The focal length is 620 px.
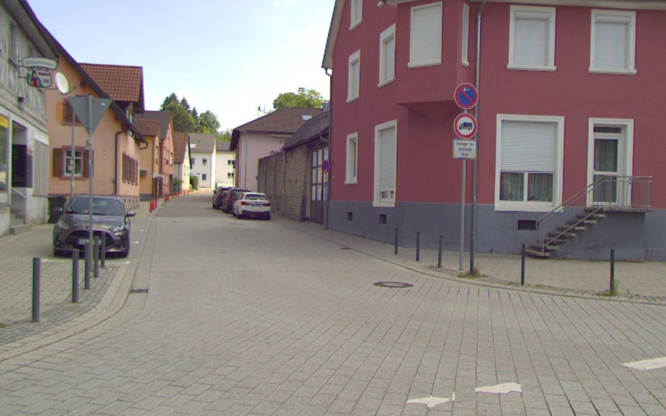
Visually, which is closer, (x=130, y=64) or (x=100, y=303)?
(x=100, y=303)

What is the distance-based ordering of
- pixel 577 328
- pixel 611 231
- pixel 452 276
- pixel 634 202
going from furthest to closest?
pixel 634 202 > pixel 611 231 > pixel 452 276 > pixel 577 328

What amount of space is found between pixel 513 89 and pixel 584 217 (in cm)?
424

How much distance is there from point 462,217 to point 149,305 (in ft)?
39.8

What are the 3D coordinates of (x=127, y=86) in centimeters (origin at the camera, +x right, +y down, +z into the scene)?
(-1270, -719, 3797)

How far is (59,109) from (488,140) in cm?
2432

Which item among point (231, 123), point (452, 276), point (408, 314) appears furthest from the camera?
point (231, 123)

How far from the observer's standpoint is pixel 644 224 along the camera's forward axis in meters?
19.3

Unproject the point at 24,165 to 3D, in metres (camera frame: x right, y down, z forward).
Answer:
(-11.07, -1.44, 22.06)

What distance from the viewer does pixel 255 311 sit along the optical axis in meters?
8.42

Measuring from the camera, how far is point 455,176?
18968 mm

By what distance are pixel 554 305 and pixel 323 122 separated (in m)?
20.5

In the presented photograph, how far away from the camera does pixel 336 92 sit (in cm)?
2725

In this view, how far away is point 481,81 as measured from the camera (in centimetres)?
1880

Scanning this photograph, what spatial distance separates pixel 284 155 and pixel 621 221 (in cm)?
2357

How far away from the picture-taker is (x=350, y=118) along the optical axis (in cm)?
2508

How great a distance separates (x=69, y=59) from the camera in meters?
32.7

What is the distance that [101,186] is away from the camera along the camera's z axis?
33924 mm

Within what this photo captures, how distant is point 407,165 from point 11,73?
44.3 feet

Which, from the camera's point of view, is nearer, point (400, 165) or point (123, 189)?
point (400, 165)

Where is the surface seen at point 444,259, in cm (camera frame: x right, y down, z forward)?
(280, 124, 1555)

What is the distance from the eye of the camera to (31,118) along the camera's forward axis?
920 inches

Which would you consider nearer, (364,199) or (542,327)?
(542,327)
